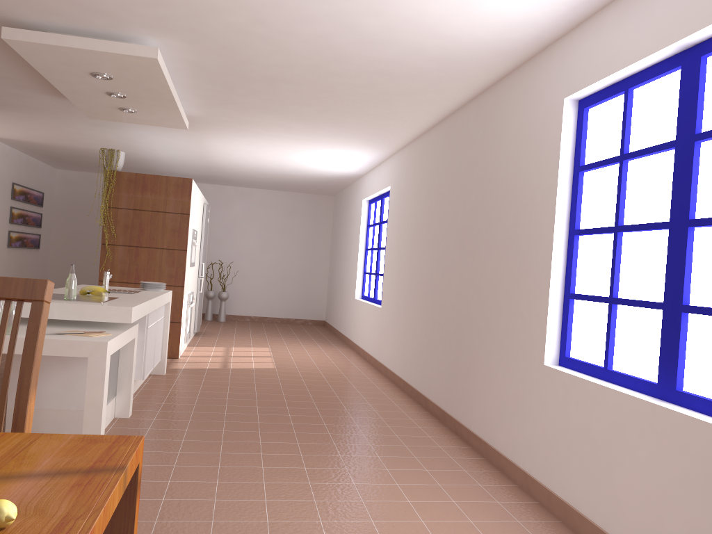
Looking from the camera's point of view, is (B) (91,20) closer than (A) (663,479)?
No

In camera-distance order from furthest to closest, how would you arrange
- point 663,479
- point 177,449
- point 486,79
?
point 486,79
point 177,449
point 663,479

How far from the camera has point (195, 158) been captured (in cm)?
854

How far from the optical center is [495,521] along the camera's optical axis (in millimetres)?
2922

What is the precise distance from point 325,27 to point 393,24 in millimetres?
393

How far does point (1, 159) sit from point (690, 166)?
8.75m

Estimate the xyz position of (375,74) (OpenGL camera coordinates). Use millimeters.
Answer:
(133, 1334, -4279)

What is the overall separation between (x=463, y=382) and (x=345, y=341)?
505 cm

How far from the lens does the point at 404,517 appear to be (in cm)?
289

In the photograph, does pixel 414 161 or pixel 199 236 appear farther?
pixel 199 236

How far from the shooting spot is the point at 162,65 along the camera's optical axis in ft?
13.3

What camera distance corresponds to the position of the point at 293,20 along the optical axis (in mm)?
3433

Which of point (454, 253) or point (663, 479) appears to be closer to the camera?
point (663, 479)

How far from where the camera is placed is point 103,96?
4.92 metres

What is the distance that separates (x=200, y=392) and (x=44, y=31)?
9.65 ft

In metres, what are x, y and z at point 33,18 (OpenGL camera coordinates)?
(-1.94, 1.49, -3.70)

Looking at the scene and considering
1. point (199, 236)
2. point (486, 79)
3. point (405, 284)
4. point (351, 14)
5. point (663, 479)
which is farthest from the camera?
point (199, 236)

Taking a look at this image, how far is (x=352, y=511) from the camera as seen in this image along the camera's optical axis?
2.92 m

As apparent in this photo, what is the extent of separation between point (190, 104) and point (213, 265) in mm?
6224

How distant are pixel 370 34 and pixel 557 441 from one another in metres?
2.45

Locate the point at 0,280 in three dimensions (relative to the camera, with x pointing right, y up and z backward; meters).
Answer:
(-0.90, -0.03, -1.57)

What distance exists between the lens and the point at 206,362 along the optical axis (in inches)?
264

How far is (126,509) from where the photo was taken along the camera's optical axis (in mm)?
1333
